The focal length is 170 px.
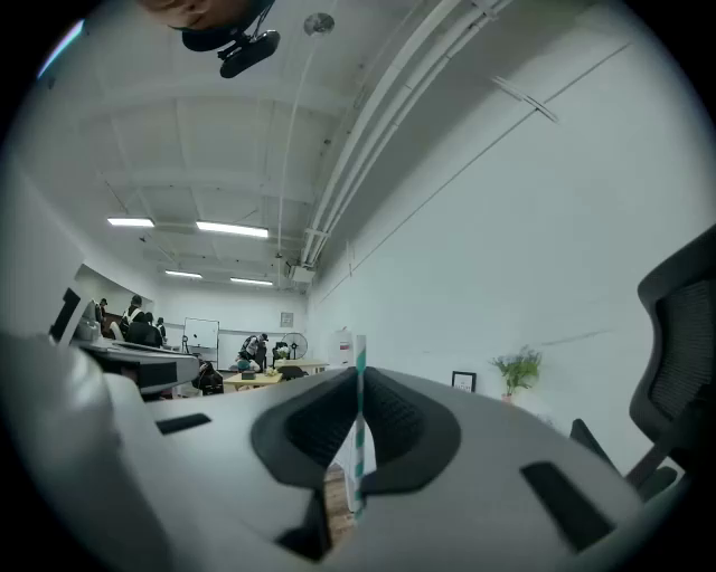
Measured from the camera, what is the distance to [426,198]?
4.058ft

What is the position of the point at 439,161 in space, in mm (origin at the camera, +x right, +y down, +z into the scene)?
(628, -993, 1108)

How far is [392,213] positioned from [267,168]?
232.6 cm

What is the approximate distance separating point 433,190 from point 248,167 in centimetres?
293.9

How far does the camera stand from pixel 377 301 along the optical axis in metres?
1.79

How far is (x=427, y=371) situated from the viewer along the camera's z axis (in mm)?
1055

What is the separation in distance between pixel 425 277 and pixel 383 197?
4.087 feet

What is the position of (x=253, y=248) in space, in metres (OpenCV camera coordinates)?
(-2.974, -1.007, 4.175)

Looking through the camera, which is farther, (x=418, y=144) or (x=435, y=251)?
(x=418, y=144)

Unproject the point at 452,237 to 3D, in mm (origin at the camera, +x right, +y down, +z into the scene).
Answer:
(597, -309, 1001)

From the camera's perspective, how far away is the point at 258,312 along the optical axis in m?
5.67

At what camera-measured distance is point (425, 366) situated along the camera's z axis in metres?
1.08

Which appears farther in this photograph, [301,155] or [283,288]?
[283,288]

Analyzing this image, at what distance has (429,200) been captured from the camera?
1.21 meters

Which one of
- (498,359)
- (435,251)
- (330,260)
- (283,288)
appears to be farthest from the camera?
(283,288)

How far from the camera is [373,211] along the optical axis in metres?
2.10

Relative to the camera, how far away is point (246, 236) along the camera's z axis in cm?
367.3

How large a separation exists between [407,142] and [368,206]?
972 mm

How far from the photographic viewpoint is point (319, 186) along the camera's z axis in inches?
103.07

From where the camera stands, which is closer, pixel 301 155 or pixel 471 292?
pixel 471 292

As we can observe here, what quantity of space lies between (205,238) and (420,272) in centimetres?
519.9

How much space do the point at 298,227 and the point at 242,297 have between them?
3.96 metres

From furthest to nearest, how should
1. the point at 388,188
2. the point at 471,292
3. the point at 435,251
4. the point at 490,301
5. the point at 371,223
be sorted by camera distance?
1. the point at 371,223
2. the point at 388,188
3. the point at 435,251
4. the point at 471,292
5. the point at 490,301
